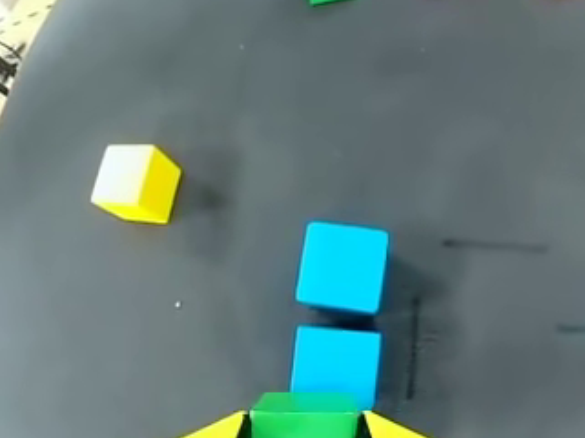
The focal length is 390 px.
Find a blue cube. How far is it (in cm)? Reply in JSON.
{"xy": [345, 258], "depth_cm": 13.9}
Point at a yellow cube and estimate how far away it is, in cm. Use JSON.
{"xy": [137, 179], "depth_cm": 15.7}
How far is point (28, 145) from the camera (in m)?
0.215
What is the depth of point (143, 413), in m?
0.172
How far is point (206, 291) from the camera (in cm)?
17.6
